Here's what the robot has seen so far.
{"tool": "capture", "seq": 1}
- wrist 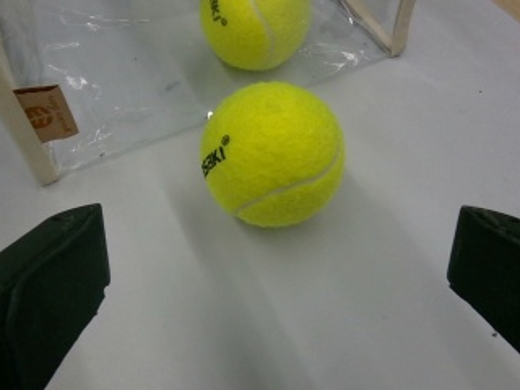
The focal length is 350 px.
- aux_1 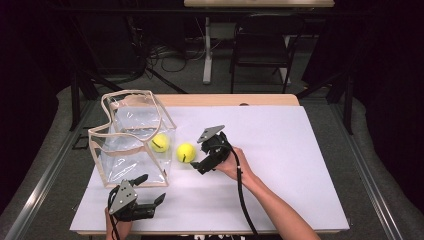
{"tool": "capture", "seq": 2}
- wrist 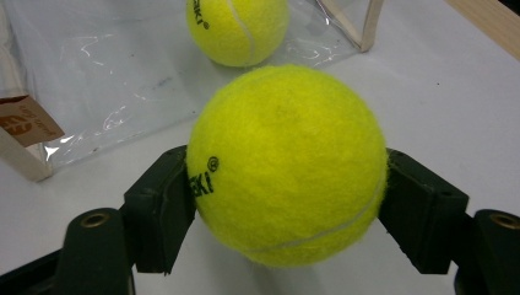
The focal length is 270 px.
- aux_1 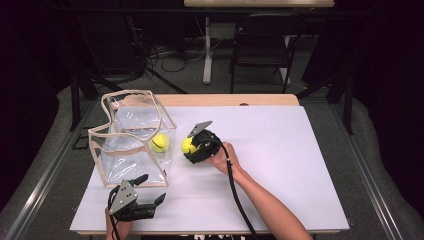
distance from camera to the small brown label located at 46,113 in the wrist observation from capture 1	6.1 inches
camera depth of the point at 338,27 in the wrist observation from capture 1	10.4 inches
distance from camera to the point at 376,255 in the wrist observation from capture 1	7.1 inches
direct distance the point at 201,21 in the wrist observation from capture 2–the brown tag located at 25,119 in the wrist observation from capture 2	4.0 inches
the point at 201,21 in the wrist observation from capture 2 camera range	6.1 inches
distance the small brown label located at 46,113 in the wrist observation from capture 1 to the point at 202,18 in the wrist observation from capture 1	4.1 inches
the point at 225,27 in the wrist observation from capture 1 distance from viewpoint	7.6 inches
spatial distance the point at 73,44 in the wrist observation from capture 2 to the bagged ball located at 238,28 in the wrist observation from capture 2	5.5 inches
